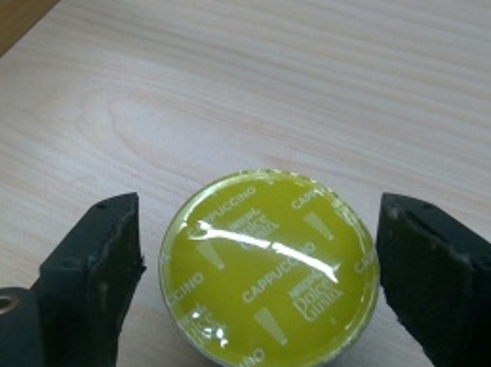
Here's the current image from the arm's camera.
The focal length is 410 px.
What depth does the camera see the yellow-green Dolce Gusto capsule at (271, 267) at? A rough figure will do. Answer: around 8 cm
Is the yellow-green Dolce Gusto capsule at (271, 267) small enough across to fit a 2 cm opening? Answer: no
